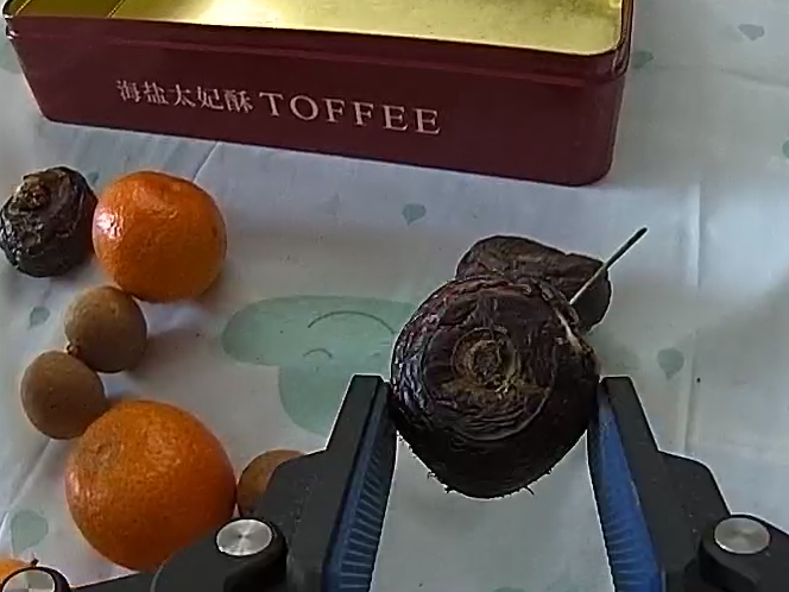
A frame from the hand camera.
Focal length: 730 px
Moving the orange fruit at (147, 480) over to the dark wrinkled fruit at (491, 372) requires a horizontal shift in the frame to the right.
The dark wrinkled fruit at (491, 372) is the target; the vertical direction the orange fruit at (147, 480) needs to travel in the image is up.
